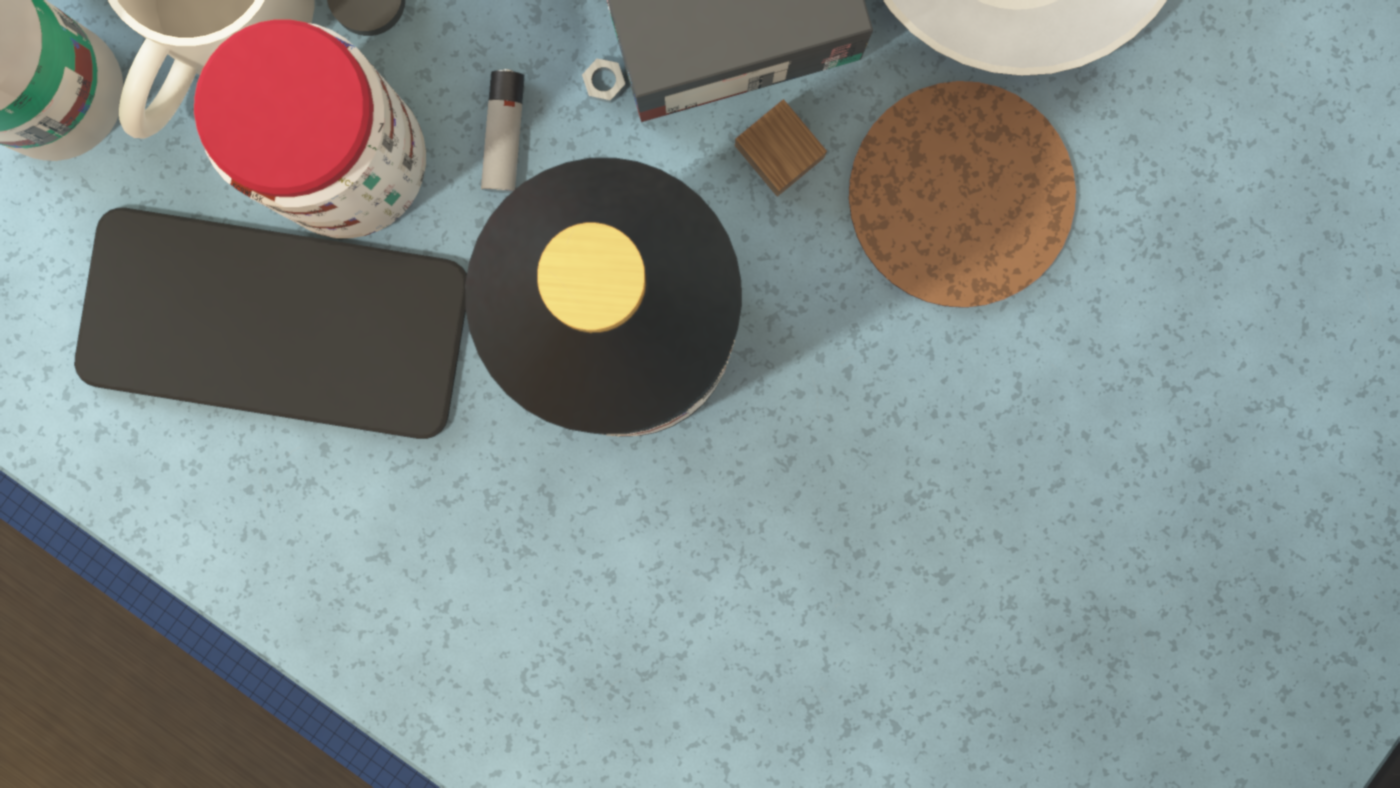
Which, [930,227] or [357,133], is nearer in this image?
[357,133]

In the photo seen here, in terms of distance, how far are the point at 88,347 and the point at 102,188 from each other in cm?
6.8

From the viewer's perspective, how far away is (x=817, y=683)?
3.021ft

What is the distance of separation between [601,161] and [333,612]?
31.1 centimetres

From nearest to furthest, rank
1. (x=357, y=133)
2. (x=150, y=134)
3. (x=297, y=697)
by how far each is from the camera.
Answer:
(x=357, y=133) < (x=150, y=134) < (x=297, y=697)

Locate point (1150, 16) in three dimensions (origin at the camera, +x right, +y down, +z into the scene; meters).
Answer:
(0.186, -0.156, 0.902)

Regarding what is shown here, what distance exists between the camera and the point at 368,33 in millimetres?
921

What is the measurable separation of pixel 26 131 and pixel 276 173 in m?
0.14

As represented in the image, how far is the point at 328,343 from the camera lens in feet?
3.01

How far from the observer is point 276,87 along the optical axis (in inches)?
30.69

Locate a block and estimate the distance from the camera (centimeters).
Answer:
(780, 147), 90.4 centimeters

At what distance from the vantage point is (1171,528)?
3.026ft

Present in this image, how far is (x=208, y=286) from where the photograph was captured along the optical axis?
91.7 cm

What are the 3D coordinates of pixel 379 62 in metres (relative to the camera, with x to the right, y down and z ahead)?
(-0.136, -0.141, 0.927)

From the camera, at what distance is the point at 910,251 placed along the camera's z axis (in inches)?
36.26

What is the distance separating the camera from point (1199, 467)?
92.3 centimetres

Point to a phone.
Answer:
(271, 323)

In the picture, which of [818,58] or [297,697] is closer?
[818,58]

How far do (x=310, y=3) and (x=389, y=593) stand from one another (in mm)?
251
